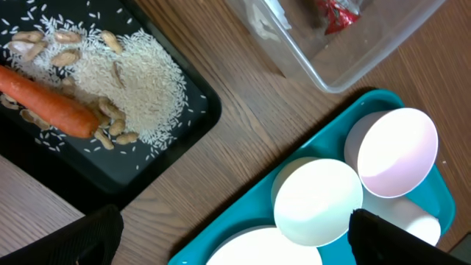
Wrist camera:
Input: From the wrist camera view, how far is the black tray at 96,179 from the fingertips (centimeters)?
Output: Approximately 24.7 centimeters
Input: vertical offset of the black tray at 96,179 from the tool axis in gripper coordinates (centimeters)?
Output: 9.9 centimeters down
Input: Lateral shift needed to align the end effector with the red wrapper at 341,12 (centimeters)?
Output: 10.3 centimeters right
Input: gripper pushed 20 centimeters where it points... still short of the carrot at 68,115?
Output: No
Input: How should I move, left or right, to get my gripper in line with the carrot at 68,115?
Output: Left
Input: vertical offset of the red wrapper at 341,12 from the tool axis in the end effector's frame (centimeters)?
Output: 7.7 centimeters up
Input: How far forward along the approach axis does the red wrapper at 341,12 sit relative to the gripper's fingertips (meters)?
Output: Approximately 0.191 meters
